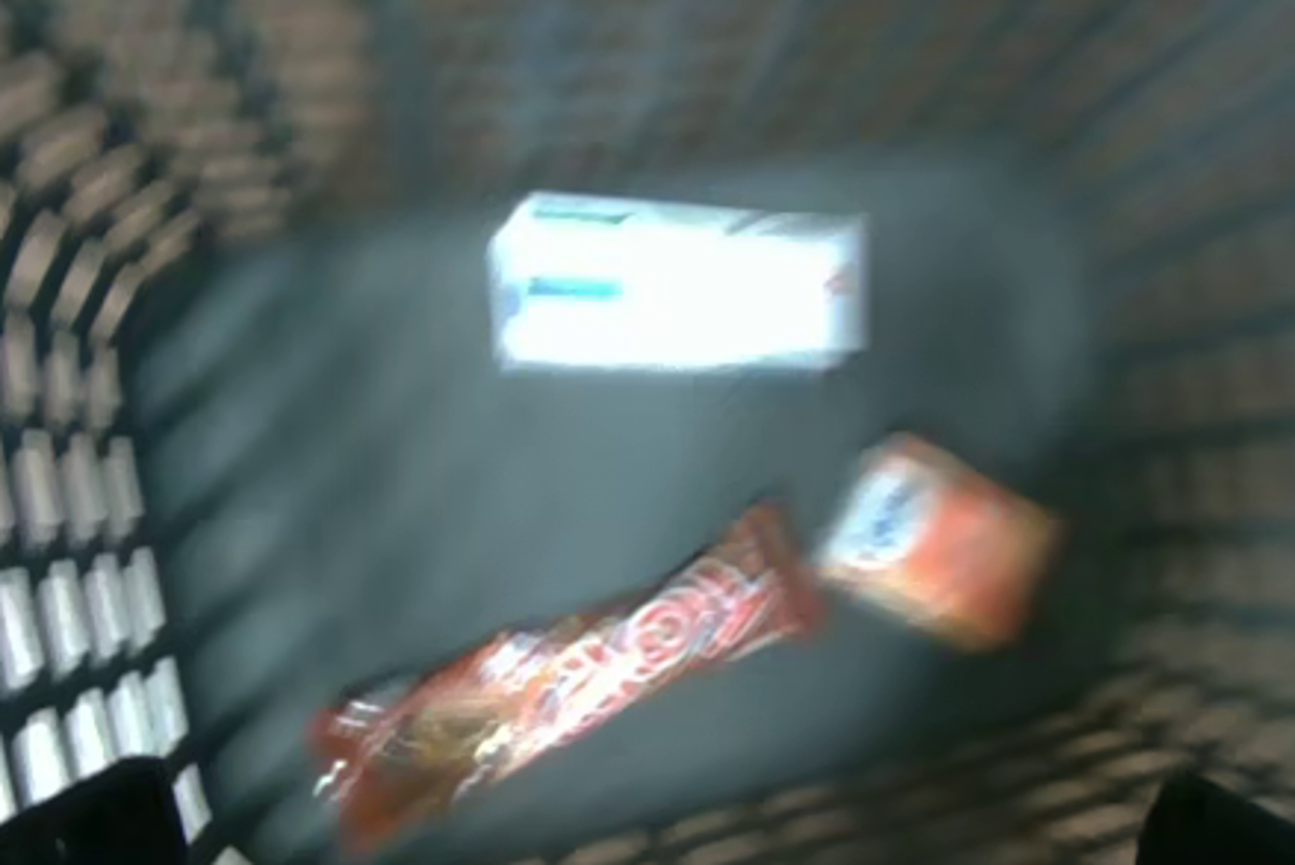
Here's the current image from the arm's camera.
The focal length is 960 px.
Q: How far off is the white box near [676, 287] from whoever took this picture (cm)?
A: approx. 35.2 centimeters
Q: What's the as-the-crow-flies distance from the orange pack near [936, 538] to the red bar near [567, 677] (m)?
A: approx. 0.145 meters
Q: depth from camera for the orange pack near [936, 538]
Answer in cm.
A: approx. 35.8 centimeters
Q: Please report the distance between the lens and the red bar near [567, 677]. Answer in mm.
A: approx. 332 millimeters
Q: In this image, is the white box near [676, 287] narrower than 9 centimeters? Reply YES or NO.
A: YES
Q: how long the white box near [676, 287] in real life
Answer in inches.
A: approx. 5.6 inches
